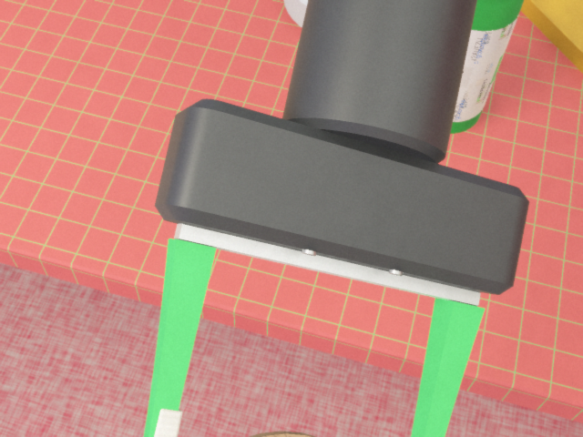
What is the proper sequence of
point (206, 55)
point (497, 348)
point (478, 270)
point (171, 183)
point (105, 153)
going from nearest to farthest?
point (171, 183), point (478, 270), point (497, 348), point (105, 153), point (206, 55)

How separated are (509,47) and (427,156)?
1.448 feet

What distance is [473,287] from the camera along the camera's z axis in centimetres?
29.1

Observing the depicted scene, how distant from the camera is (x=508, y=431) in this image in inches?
52.42

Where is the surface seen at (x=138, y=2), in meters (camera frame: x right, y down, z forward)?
(-0.134, -0.190, 0.688)

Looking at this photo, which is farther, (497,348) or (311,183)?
(497,348)

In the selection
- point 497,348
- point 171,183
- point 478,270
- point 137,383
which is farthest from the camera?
point 137,383

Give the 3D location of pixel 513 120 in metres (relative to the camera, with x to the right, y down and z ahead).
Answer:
(0.179, -0.079, 0.633)

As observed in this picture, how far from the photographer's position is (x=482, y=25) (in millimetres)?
524

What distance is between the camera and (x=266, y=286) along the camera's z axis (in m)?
0.546

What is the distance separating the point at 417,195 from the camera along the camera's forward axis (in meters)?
0.279

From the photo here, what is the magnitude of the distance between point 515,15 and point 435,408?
0.326m

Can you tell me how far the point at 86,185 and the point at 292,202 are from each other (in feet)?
1.171

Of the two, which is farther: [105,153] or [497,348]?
[105,153]

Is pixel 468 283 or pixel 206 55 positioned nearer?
pixel 468 283

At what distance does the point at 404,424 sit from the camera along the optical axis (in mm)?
1330

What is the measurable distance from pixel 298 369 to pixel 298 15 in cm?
83.3

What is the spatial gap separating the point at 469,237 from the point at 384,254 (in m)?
0.035

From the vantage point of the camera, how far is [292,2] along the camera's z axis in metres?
0.664

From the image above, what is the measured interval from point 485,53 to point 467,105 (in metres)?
0.056

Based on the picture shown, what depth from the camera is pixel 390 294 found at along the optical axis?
546 mm

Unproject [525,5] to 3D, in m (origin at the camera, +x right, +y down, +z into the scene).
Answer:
(0.206, -0.188, 0.692)

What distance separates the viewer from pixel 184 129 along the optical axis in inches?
10.14
